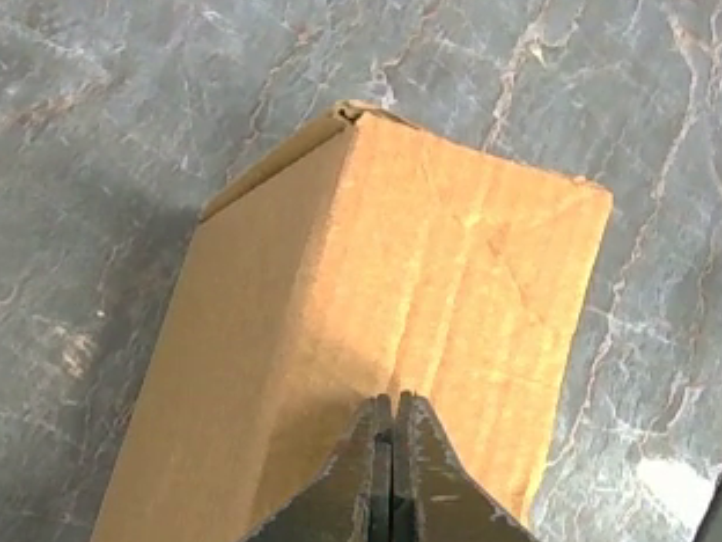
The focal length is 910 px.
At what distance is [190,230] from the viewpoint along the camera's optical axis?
0.24 meters

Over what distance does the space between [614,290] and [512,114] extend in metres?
0.07

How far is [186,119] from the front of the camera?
0.25 m

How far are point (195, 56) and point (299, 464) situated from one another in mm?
141

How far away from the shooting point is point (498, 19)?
30.3 cm

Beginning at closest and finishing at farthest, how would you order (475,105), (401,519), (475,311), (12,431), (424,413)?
1. (401,519)
2. (424,413)
3. (475,311)
4. (12,431)
5. (475,105)

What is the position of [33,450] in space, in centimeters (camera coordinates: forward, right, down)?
(21.4, -7.6, 4.2)

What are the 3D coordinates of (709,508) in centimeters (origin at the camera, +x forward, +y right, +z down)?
(31.3, 12.4, 8.4)

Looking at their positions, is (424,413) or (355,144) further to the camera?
(355,144)

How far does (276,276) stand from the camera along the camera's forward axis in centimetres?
16.6

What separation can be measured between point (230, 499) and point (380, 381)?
31 mm

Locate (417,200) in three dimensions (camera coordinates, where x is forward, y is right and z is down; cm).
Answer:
(15.9, 1.0, -1.2)

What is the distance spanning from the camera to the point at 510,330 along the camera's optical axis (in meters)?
0.16

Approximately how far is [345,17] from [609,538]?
18.5cm

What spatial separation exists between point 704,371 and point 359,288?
0.21m

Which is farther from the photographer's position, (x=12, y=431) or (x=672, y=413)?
(x=672, y=413)

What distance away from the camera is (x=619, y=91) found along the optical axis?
323mm

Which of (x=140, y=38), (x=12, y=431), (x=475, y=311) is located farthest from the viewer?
(x=140, y=38)

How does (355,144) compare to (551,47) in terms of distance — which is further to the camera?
(551,47)

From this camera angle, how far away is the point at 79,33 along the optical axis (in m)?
0.24

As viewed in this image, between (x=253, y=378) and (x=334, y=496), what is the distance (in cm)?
5.9

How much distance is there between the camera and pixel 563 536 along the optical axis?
281 millimetres

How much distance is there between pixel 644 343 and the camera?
0.31 meters
